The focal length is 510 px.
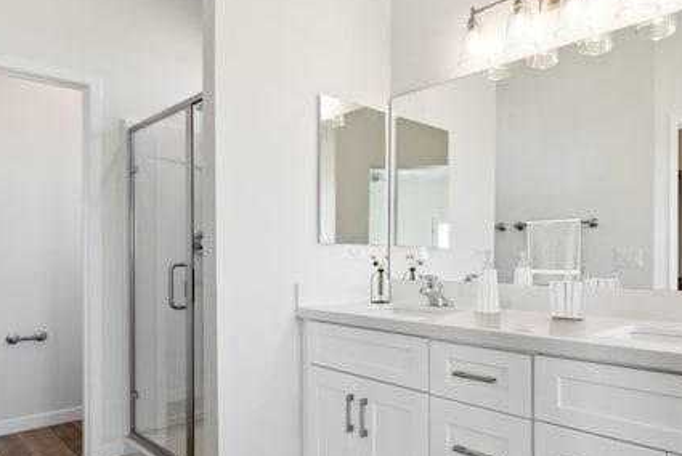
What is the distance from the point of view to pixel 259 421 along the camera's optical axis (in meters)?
2.02

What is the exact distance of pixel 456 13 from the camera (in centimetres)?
238

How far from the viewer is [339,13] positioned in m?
2.46

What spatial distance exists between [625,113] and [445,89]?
2.80ft

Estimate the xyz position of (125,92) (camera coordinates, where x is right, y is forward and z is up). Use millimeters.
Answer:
(-1240, 3185, 781)

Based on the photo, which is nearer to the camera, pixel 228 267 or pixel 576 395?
pixel 576 395

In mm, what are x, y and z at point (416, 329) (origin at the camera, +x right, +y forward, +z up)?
(255, 1649, -341)

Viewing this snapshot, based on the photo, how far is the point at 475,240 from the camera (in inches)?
89.1

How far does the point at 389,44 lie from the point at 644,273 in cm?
170

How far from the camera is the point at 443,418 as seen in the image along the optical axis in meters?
1.55

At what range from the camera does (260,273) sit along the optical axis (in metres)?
2.08

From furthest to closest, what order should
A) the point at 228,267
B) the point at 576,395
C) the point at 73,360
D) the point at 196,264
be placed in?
the point at 73,360 → the point at 196,264 → the point at 228,267 → the point at 576,395

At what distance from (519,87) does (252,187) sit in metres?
1.18

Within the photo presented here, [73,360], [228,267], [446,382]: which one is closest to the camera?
[446,382]

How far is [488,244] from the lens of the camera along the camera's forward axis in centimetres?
219

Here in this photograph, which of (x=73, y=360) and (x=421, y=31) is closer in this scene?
(x=421, y=31)

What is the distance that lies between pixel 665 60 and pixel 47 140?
364 cm

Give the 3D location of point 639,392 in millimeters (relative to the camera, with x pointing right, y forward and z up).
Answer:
(701, 1096, -385)

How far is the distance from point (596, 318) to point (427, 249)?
937 mm

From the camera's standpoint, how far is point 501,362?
54.8 inches

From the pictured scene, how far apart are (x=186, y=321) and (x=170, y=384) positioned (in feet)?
1.23

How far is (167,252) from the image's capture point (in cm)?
280

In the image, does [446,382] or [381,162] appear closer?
[446,382]
